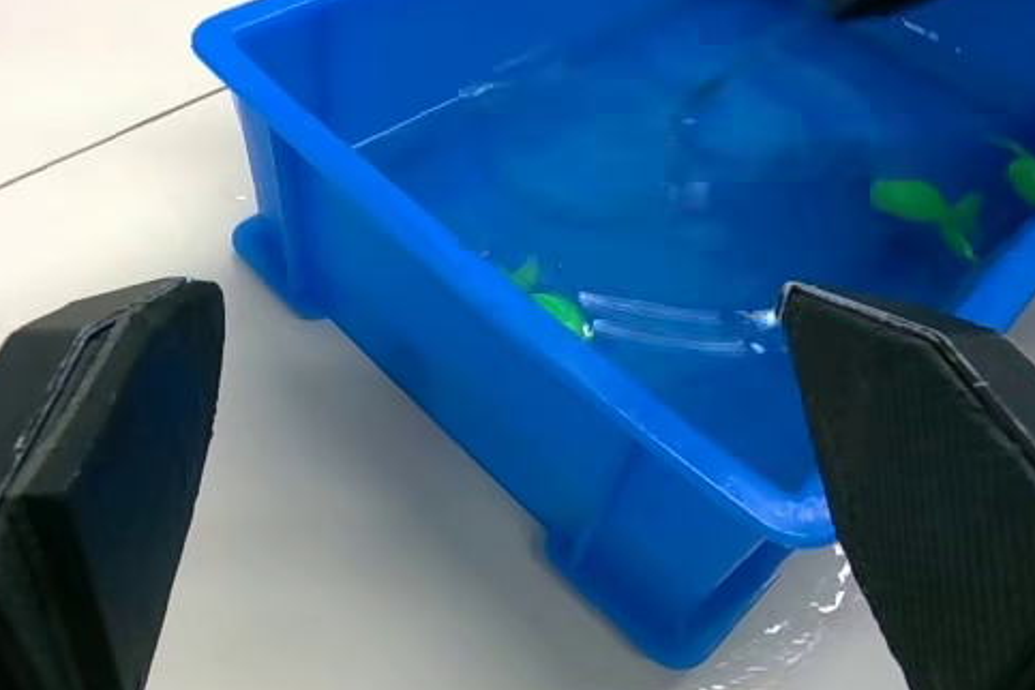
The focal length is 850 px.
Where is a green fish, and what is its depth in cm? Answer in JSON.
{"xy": [903, 198], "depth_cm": 30.7}
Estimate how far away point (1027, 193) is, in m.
0.307
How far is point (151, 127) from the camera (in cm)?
32.9
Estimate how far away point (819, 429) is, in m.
0.090
